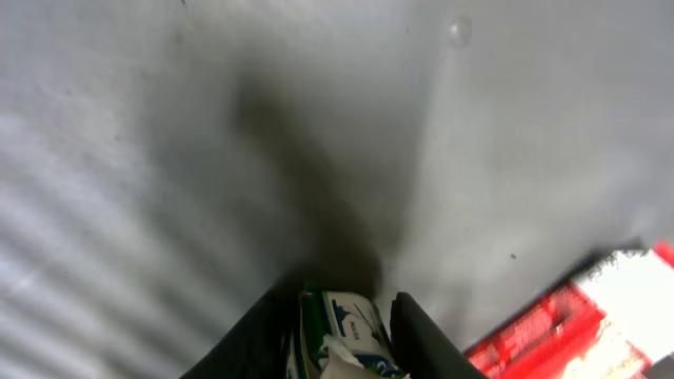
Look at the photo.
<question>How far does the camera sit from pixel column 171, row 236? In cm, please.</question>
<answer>Around 8.2 cm.</answer>
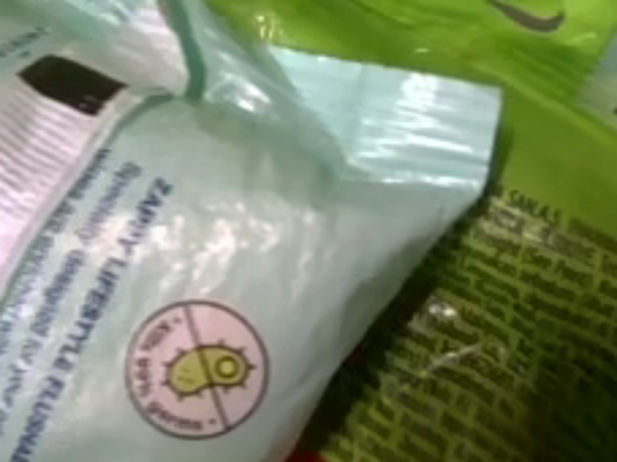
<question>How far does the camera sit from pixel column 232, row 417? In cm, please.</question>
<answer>Around 9.0 cm.</answer>
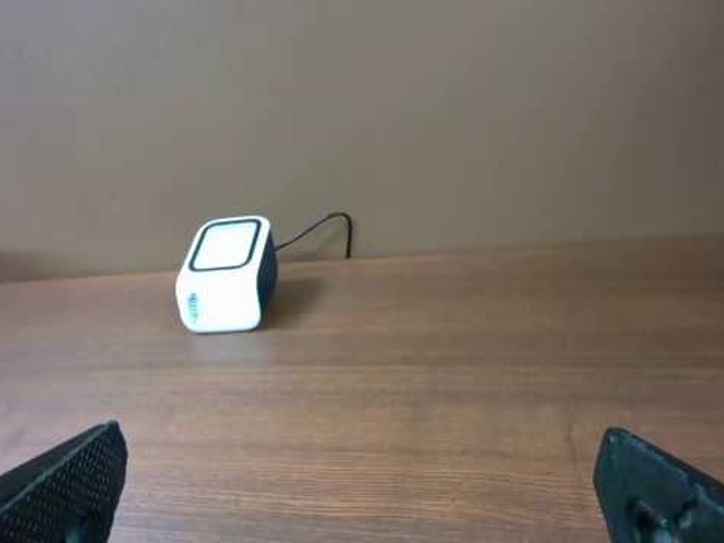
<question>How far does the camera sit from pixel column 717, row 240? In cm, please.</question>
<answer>Around 55.3 cm.</answer>
